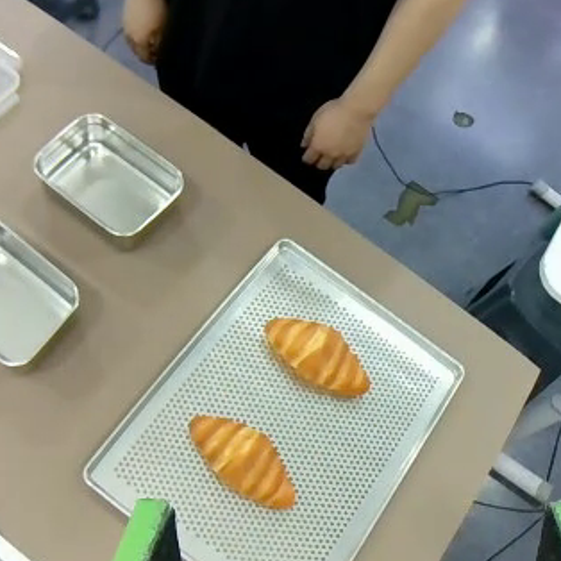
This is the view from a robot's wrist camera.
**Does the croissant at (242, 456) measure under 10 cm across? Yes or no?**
yes

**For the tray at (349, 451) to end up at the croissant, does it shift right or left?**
left

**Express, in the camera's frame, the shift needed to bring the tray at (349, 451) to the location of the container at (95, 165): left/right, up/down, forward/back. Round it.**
35 cm to the left, then 37 cm up, then 5 cm forward

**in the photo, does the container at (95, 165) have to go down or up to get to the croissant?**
down

